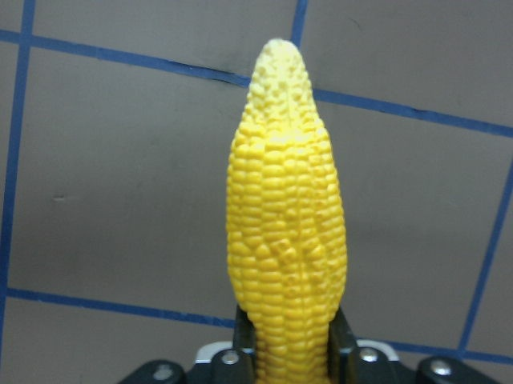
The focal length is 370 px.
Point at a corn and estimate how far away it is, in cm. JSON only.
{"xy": [287, 260], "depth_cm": 12.7}
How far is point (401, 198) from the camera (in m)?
0.36
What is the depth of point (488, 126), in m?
0.35
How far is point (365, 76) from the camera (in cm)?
34.1
